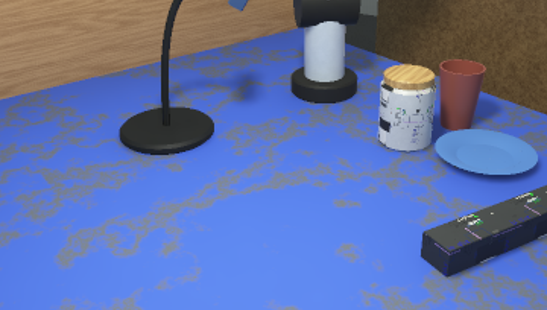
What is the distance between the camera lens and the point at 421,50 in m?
1.711

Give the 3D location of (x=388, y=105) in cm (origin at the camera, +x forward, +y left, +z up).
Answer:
(98.5, -18.1, 7.8)

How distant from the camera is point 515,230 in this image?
0.771 metres

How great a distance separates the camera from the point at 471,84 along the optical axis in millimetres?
1026

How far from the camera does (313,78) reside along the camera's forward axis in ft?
3.924

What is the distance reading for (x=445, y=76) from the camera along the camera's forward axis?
1.037 m

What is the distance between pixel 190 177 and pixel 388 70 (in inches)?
13.88

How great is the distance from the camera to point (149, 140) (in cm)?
102.3

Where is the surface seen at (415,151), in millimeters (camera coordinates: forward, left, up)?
(1010, -228, 7)

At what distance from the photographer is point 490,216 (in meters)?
0.783

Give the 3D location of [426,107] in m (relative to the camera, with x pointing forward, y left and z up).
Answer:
(0.975, -0.237, 0.075)

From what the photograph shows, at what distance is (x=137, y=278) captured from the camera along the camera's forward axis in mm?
747

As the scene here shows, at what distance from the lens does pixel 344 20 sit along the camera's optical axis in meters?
1.139

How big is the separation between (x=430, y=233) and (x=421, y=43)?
1051 millimetres

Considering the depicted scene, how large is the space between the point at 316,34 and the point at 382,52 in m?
0.728
